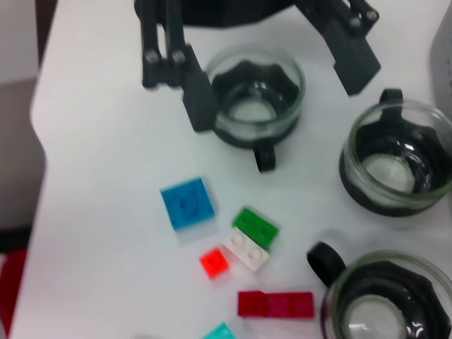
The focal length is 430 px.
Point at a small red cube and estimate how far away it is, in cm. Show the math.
Position in the image: (214, 263)
Edge pixels: (207, 252), (220, 272)
Size in the image = sqrt((220 - 207)**2 + (272 - 252)**2) = 24 px
Physical size ~ 1.6 cm
Depth = focal length * physical size / size in the image = 430 * 1.6 / 24 = 28.7 cm
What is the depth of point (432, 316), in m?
0.258
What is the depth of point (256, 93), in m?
0.352
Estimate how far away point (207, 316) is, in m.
0.278
